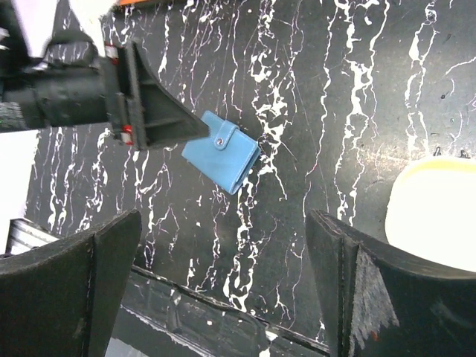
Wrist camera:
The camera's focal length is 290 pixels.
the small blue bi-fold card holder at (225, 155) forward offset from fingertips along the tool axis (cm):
19.4
